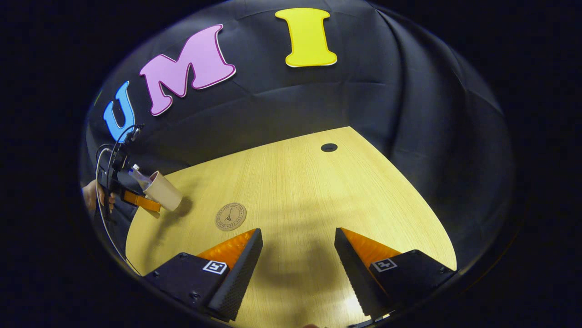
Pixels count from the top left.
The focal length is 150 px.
What is the distance between the table at [296, 191] and the black cloth wall at [408, 114], measured point to point? -> 0.523 m
From where this photo was taken, how far away is the black cloth wall at [408, 114]? -> 0.382 m
From where this photo was taken, how far away is the table at [296, 191]? -> 0.320 m
Estimate the distance from the camera to the spot at pixel [309, 204]. -> 0.282 m
